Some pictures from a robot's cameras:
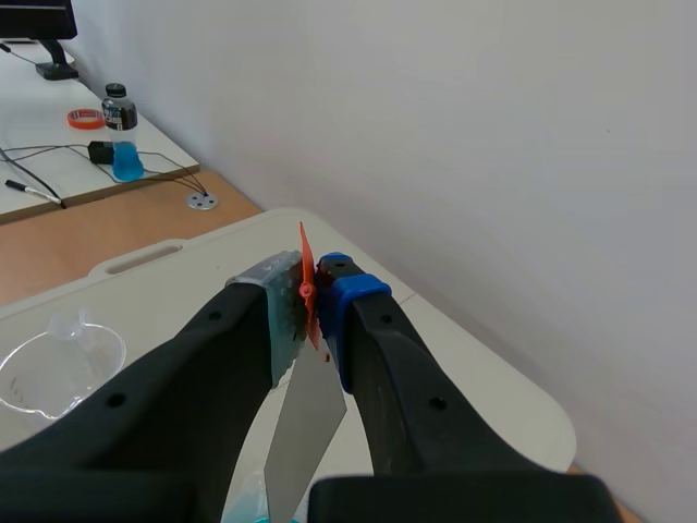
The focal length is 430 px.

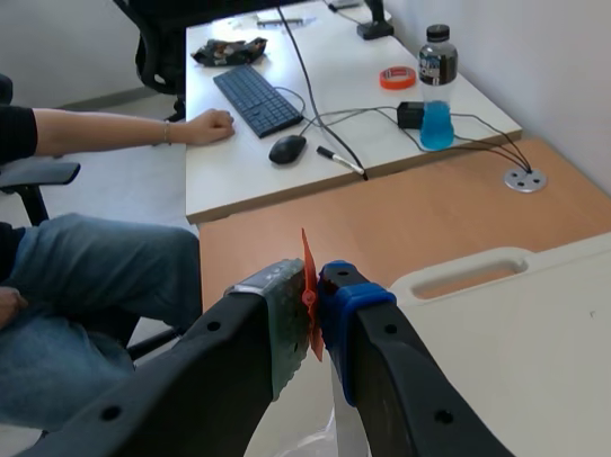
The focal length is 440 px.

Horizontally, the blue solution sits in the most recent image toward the right.
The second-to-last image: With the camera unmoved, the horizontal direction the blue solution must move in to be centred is right.
